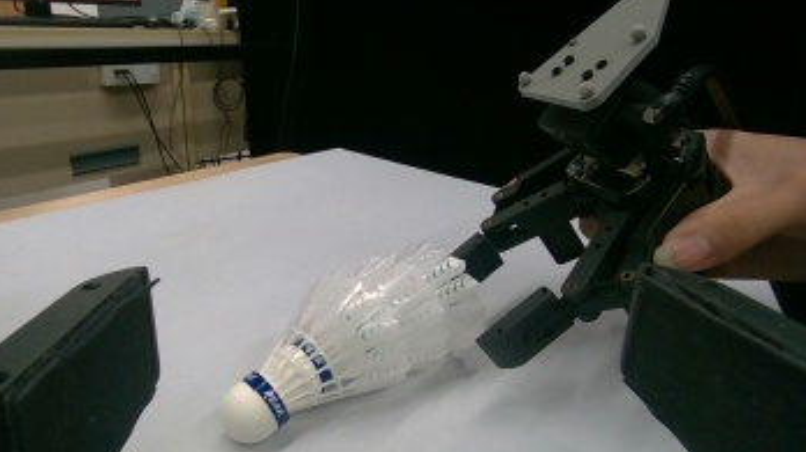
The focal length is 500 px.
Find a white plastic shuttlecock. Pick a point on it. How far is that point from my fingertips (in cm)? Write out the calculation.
Where the fingertips would meet: pixel (379, 288), depth ≈ 11.4 cm
White plastic shuttlecock: pixel (392, 316), depth ≈ 22.9 cm
Ahead = object depth - fingertip depth = 22.9 - 11.4 = 11.5 cm
Right of the fingertips ≈ 1.6 cm
Down from the fingertips ≈ 2.0 cm
Total distance = sqrt(ahead^2 + right^2 + down^2) = sqrt(11.5^2 + 1.6^2 + 2.0^2) = 11.8 cm
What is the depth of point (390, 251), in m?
0.40
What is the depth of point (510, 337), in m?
0.22
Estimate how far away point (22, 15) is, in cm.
156.5
